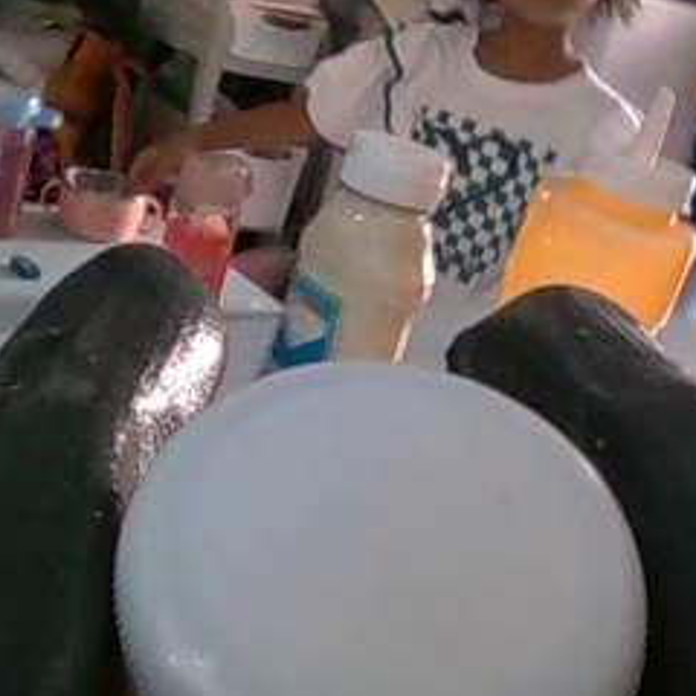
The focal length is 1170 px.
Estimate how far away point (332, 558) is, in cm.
6.3
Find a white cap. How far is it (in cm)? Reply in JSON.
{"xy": [381, 630], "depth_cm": 6.0}
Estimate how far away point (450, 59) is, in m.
1.238
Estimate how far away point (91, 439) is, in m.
0.068
